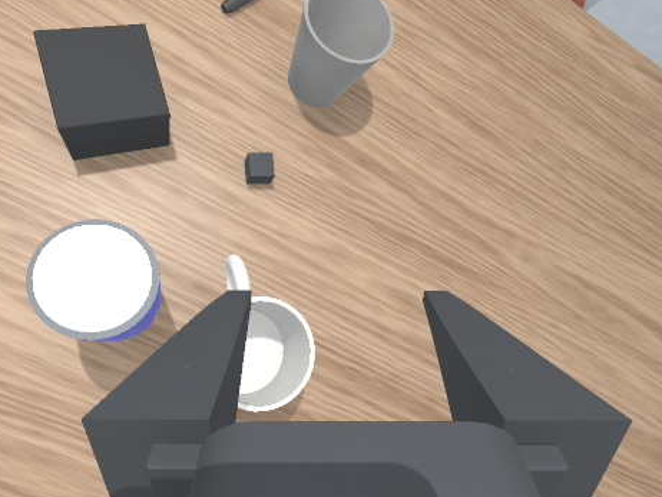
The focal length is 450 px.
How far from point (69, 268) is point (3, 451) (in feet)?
0.572

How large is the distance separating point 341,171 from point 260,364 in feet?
0.645

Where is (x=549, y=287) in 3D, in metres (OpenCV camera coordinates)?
(0.235, 0.042, 0.499)

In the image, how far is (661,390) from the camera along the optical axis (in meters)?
0.525

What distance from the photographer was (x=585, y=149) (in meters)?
0.560

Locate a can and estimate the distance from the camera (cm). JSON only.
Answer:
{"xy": [95, 281], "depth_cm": 23.6}

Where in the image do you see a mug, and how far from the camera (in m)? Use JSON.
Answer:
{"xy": [271, 347], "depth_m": 0.379}

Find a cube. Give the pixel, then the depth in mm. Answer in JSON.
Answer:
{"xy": [260, 168], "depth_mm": 388}

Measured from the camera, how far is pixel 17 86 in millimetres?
353

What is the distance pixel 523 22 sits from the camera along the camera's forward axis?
567mm

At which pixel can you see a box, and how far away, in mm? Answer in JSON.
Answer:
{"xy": [103, 89], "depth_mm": 319}

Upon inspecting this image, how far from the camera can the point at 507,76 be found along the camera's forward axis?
0.540 metres

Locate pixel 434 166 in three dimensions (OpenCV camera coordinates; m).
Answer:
(0.108, -0.085, 0.479)

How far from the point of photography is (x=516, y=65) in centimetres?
54.8

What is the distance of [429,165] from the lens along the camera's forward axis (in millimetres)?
476

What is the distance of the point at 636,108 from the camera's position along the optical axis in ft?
1.993

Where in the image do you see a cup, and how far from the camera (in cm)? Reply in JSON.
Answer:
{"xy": [344, 32], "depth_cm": 41.7}
